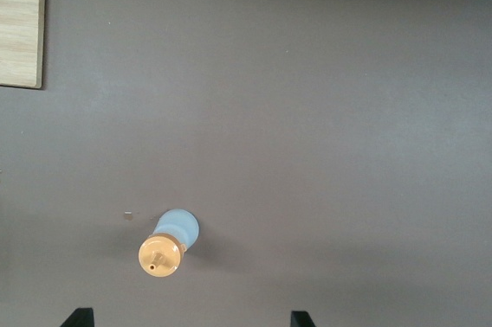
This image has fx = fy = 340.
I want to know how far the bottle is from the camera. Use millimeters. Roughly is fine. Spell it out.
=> Four hundred fifty-five millimetres
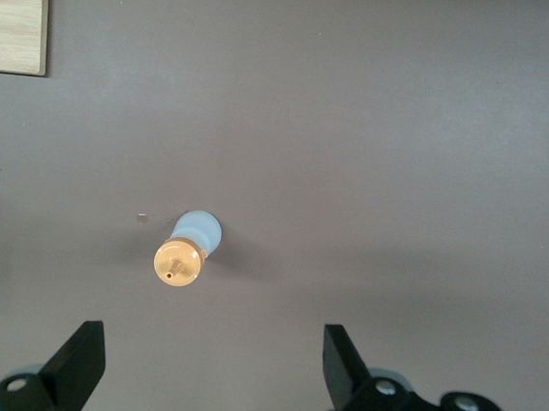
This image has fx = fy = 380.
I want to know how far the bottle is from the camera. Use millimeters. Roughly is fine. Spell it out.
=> Four hundred fifty-five millimetres
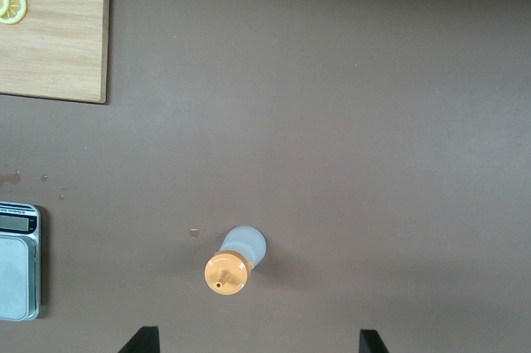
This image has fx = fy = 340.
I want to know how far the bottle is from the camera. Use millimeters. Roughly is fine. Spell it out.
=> Four hundred fifty-one millimetres
